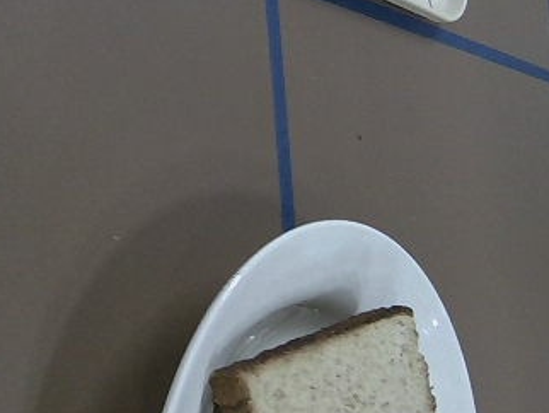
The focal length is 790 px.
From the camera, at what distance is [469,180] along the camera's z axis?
520mm

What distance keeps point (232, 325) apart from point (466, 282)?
0.255 metres

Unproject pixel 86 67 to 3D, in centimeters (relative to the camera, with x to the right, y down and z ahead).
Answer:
(-6.6, -4.9, 27.4)

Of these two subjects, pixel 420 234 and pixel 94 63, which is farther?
pixel 420 234

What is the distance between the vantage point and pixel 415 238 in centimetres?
45.4

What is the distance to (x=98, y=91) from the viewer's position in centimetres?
27.7

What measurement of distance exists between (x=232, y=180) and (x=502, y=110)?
12.06 inches

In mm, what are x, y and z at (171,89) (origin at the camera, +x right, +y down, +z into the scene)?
(-40, -46, 308)

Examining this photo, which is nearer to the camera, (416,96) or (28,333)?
(28,333)

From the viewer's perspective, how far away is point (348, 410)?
0.987 feet

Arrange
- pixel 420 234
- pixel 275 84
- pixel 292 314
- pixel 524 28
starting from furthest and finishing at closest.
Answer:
pixel 524 28 > pixel 420 234 > pixel 275 84 > pixel 292 314

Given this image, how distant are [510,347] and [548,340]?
6.6 centimetres

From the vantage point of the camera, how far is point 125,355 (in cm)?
27.4

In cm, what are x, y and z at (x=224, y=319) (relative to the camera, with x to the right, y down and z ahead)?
(-1.7, 3.8, 26.8)

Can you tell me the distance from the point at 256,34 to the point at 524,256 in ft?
0.996

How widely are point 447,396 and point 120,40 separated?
226 millimetres

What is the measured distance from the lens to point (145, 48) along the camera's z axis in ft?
0.981

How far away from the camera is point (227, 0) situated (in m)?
0.344

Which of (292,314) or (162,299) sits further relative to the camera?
(292,314)

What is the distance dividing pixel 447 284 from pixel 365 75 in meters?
0.134

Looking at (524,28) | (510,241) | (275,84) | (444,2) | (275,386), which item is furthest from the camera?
(524,28)

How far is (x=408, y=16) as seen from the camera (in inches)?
18.94

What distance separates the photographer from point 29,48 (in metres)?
0.255
